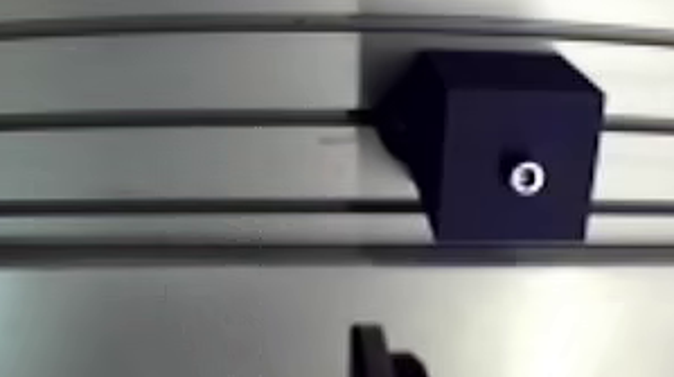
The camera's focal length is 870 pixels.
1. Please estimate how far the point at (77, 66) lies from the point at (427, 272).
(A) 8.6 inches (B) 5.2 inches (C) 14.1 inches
A
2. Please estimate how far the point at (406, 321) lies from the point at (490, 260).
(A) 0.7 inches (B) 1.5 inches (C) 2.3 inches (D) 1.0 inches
C
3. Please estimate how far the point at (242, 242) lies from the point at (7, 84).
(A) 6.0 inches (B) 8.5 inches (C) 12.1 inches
A
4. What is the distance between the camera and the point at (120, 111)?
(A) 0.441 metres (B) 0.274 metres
A
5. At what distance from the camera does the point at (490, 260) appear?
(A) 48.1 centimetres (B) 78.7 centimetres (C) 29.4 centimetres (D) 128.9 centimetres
A
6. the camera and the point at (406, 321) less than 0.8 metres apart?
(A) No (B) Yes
B
